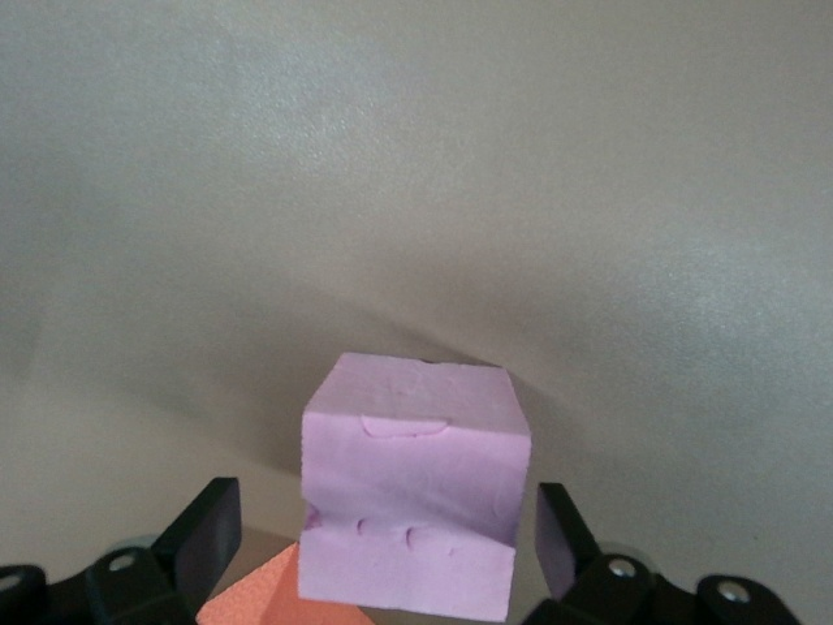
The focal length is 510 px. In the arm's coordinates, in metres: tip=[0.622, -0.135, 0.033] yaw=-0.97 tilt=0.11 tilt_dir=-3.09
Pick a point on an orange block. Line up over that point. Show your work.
Orange block: pixel (264, 598)
Where the gripper would land: (388, 508)
Error right in the picture: about -0.049 m
Error up in the picture: about -0.043 m
Picture right, in the arm's axes = (cos(yaw), sin(yaw)) = (cos(-0.97), sin(-0.97)) = (0.565, -0.825)
Picture up, in the arm's axes = (-sin(yaw), cos(yaw)) = (0.825, 0.565)
Move = error right * picture right + error up * picture up = -0.049 * (0.565, -0.825) + (-0.043) * (0.825, 0.565) = (-0.063, 0.016) m
Target = tip + move = (0.622, -0.135) + (-0.063, 0.016) = (0.559, -0.119) m
Length of the move = sqrt((-0.063)^2 + 0.016^2) = 0.065 m
Lined up before moving (within 0.02 m)? 0.065 >= 0.02, so no
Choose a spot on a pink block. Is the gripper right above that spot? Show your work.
Pink block: pixel (414, 448)
Where the gripper would land: (388, 508)
Error right in the picture: about 0.011 m
Error up in the picture: about 0.031 m
Picture right, in the arm's axes = (cos(yaw), sin(yaw)) = (cos(-0.97), sin(-0.97)) = (0.565, -0.825)
Picture up, in the arm's axes = (-sin(yaw), cos(yaw)) = (0.825, 0.565)
Move = error right * picture right + error up * picture up = 0.011 * (0.565, -0.825) + 0.031 * (0.825, 0.565) = (0.032, 0.008) m
Target = tip + move = (0.622, -0.135) + (0.032, 0.008) = (0.654, -0.127) m
Length of the move = sqrt(0.032^2 + 0.008^2) = 0.033 m
Lined up (within 0.02 m)? 0.033 >= 0.02, so no
